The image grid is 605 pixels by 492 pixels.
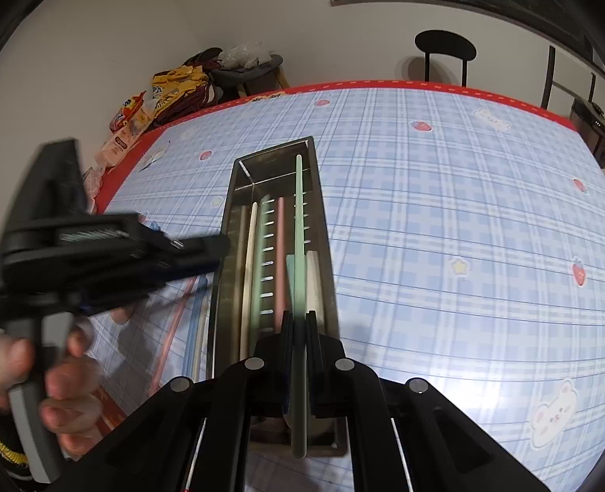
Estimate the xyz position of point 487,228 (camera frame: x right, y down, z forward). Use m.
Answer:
(0.175, -0.019, 0.179)

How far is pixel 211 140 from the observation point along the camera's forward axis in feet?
1.36

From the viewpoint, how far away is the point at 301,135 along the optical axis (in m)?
0.33

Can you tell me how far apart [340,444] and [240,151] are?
0.38 metres

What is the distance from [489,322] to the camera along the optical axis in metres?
0.14

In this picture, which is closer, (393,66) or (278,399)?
(278,399)

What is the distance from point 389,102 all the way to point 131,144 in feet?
2.73

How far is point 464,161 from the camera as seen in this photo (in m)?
0.22

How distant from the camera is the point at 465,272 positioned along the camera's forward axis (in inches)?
6.60

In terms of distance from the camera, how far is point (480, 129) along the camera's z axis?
24.4 centimetres

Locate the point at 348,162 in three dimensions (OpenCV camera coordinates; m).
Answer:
(0.054, -0.100, 0.271)

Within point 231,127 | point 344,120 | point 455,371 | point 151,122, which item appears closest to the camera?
point 455,371

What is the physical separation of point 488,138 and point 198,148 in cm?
49.6

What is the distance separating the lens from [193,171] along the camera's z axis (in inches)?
14.60

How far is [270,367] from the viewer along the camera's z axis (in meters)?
0.08

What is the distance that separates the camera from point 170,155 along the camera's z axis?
0.45 m

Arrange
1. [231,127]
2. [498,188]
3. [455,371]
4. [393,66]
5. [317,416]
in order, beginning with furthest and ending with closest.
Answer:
[393,66]
[231,127]
[498,188]
[455,371]
[317,416]

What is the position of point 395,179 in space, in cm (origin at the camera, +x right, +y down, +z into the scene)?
(9.9, -7.2, 23.8)

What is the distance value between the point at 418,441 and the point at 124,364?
0.32m

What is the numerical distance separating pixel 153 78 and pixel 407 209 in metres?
1.19

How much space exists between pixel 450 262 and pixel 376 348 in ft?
0.31

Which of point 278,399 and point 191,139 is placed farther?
point 191,139

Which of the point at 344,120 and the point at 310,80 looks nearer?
the point at 344,120
